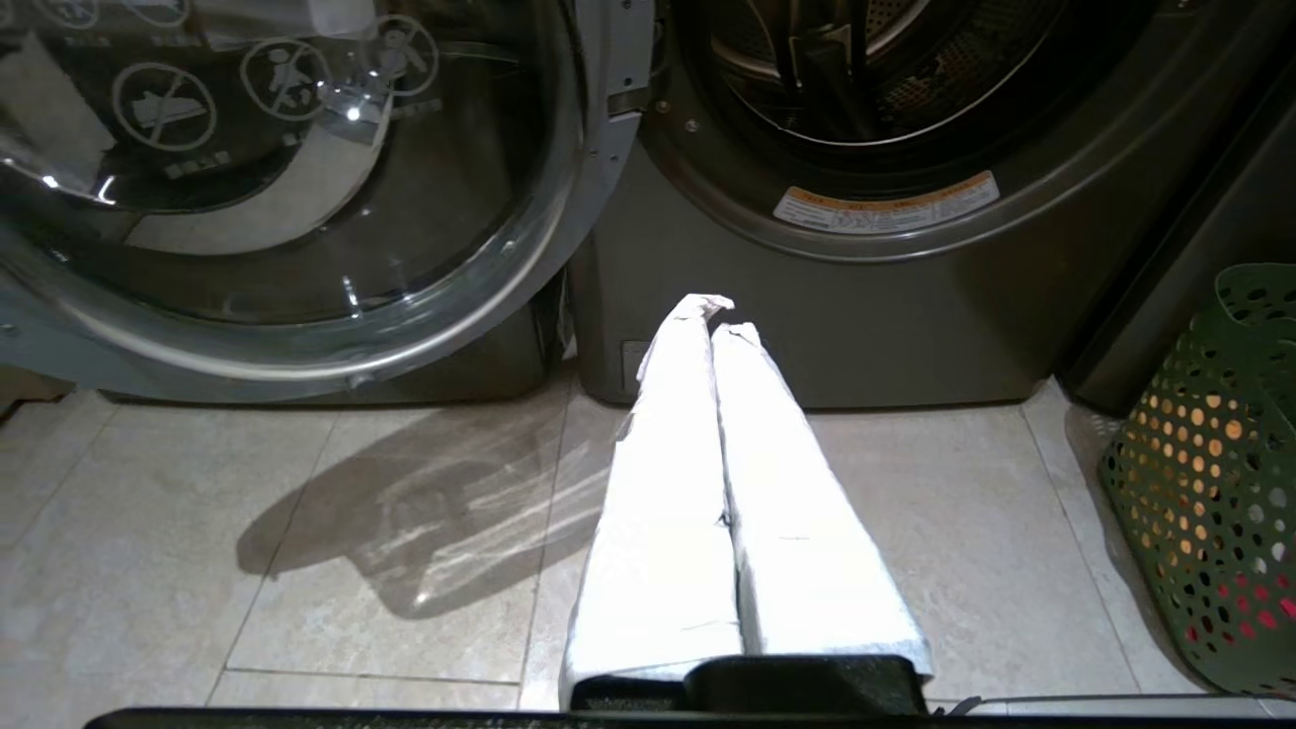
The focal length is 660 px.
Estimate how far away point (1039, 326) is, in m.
0.82
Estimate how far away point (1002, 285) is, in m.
0.77
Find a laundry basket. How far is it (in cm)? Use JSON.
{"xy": [1199, 459], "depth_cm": 66.5}
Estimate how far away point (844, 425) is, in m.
0.93
